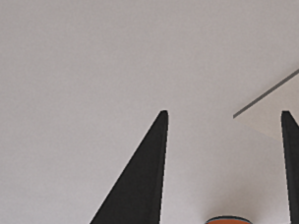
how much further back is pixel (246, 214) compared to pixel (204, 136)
Approx. 9.9 centimeters.
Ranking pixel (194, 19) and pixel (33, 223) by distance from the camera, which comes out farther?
Pixel (33, 223).
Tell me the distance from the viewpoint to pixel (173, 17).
Approx. 17.5 centimeters.
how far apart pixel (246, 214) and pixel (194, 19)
Approx. 24.0 centimeters.
